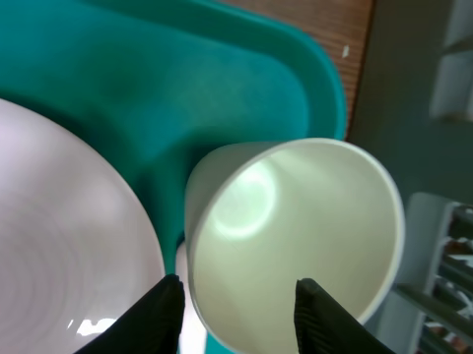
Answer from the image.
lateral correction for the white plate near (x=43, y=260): left
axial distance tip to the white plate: 54 millimetres
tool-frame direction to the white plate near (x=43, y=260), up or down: down
